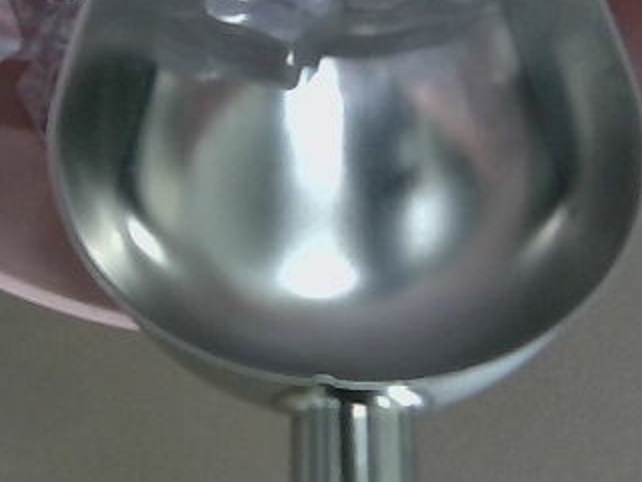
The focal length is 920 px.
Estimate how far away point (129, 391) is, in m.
0.264
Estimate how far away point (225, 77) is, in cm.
16.2
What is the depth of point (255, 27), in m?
0.166
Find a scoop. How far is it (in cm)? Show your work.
Position in the image: (355, 219)
Opposite edges: (102, 285), (600, 280)
Span in the image = sqrt((600 - 102)^2 + (285 - 280)^2) = 498 px
Physical span ≈ 7.8 cm
Distance from the camera = focal length * physical span / span in the image = 920 * 7.8 / 498 = 14.4 cm
